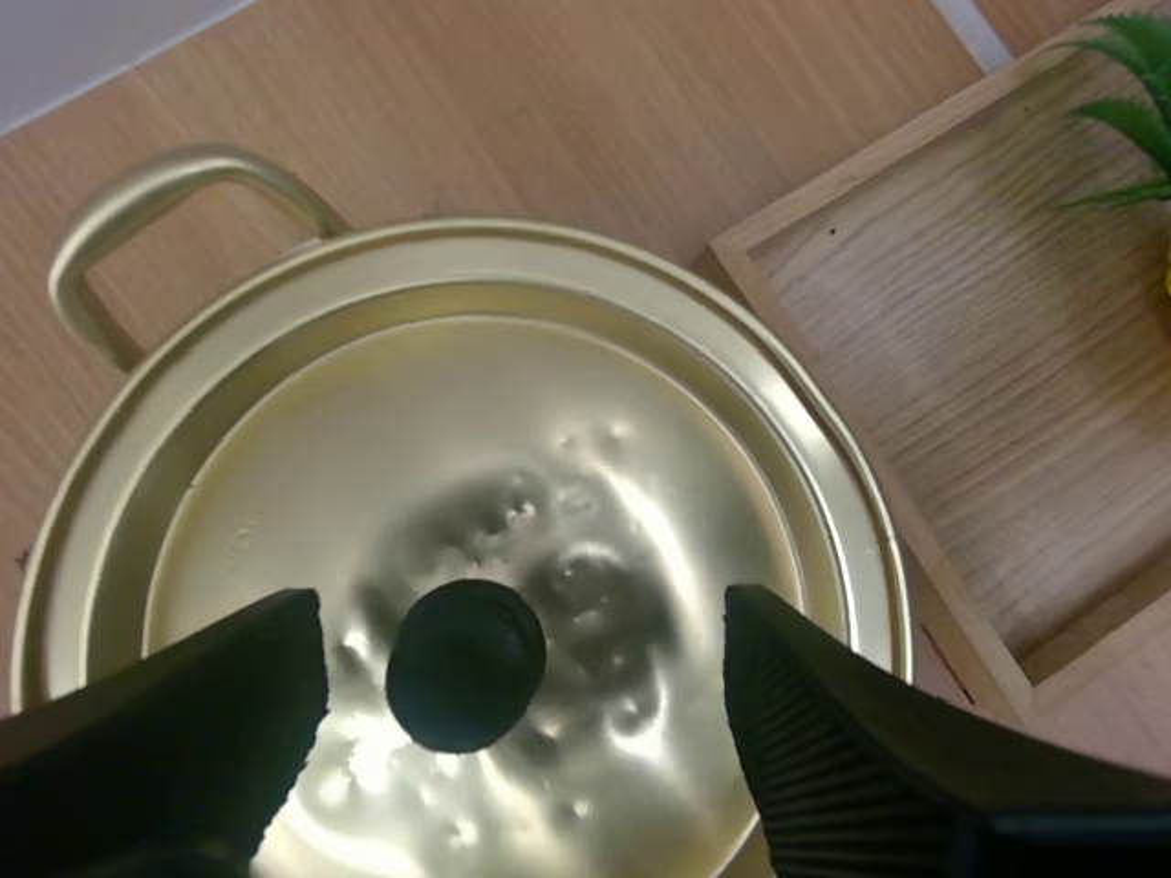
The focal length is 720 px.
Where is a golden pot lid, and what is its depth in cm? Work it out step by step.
Position in the image: (526, 406)
Edges: (37, 548), (895, 548)
Span in the image = 895 - 37 = 858 px
True span: about 16.7 cm
Depth = focal length * true span / span in the image = 720 * 16.7 / 858 = 14.0 cm
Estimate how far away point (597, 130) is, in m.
0.229
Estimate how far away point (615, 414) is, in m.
0.147
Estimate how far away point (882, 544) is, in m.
0.143
